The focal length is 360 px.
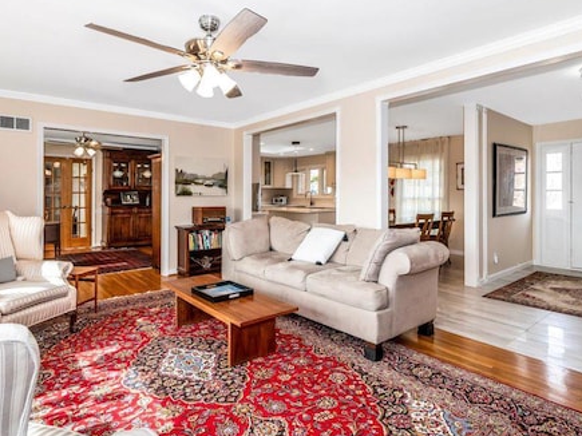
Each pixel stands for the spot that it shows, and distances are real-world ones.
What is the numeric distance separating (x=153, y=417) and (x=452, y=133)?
7324 millimetres

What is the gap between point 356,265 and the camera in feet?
12.2

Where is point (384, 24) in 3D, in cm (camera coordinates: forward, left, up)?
(269, -69, 144)

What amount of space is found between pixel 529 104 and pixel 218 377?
5.45 m

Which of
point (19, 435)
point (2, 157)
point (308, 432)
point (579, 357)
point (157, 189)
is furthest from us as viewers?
point (157, 189)

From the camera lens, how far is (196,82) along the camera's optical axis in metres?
2.58

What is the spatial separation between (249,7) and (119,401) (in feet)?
8.71

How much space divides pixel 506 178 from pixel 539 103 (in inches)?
44.7

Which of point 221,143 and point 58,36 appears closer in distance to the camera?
point 58,36

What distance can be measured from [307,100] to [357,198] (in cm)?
155

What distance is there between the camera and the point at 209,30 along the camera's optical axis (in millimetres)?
2534

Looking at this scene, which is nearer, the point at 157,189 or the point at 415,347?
the point at 415,347

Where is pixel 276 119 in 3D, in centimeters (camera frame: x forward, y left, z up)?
(533, 23, 147)

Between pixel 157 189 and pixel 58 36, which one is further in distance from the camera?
pixel 157 189

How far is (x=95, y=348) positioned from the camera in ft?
9.46

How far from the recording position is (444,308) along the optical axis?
4.18 meters

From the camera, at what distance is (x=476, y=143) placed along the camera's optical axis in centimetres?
514

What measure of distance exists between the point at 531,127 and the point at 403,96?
167 inches

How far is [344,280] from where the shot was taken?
3.13 meters

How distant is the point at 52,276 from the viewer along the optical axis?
3170 mm

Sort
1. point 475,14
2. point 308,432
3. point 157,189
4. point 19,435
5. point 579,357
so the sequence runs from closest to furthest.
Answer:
point 19,435, point 308,432, point 475,14, point 579,357, point 157,189

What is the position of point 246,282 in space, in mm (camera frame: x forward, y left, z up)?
(4063, 505, -714)

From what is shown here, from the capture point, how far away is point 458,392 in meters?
2.42
